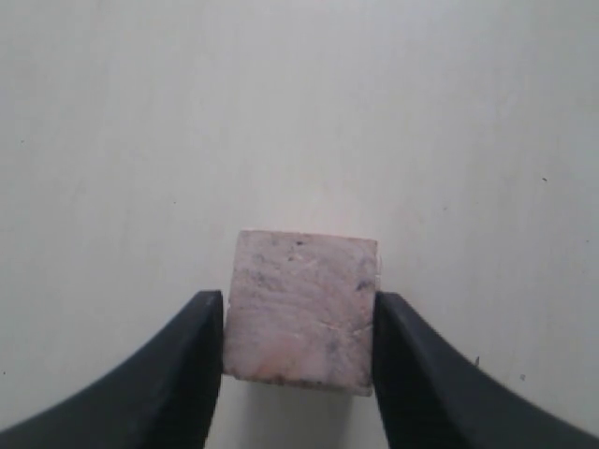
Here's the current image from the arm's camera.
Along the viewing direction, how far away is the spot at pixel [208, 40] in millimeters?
403
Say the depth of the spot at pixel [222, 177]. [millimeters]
376
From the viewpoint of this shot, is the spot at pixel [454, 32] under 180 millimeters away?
No
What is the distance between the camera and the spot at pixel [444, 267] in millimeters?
346
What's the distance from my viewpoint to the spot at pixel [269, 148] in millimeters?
378
